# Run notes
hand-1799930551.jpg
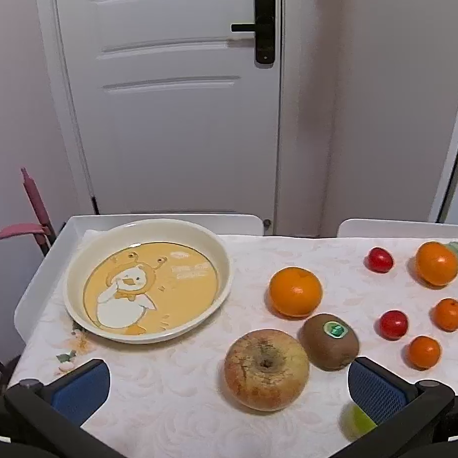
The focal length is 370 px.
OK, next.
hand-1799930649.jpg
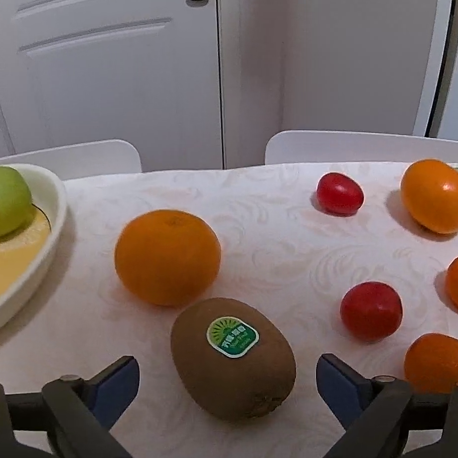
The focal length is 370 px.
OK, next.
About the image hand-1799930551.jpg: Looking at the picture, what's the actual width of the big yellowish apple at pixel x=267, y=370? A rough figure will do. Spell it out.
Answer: seven centimetres
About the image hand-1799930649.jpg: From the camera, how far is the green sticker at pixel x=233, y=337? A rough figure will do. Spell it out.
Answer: fifteen centimetres
